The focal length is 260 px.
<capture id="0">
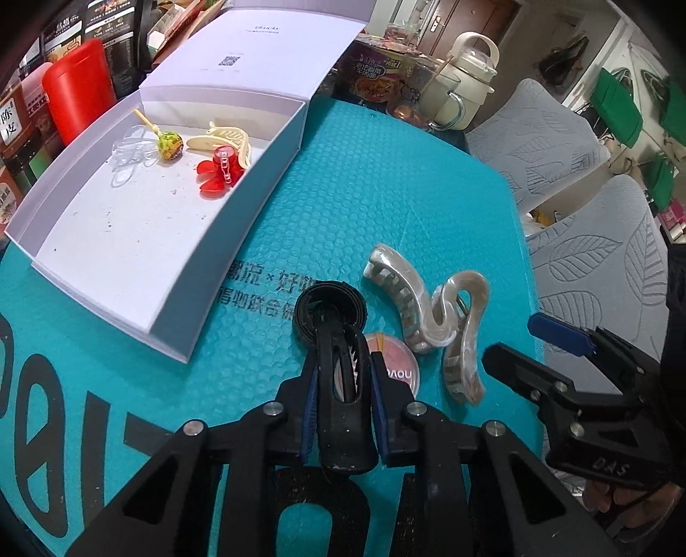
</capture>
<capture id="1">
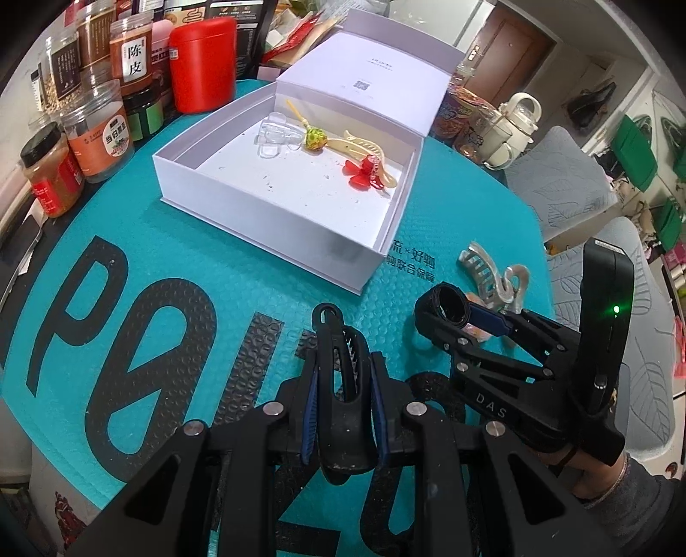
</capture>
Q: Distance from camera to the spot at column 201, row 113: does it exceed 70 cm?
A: No
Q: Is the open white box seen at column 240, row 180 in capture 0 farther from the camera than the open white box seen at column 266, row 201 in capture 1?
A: No
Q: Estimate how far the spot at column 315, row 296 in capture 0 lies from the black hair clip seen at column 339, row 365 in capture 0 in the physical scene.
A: 4.8 cm
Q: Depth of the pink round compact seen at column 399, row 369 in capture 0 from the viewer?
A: 15.8 cm
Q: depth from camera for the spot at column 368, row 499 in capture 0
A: 12.8 cm
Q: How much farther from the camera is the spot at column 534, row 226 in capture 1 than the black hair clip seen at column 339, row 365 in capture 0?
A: 25.7 cm
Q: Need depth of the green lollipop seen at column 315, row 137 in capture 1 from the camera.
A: 27.5 cm
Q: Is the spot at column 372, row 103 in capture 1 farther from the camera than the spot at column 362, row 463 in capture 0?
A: Yes
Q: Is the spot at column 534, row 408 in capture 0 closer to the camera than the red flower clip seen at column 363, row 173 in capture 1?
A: Yes
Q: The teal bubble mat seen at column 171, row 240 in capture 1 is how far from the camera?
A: 19.8 cm
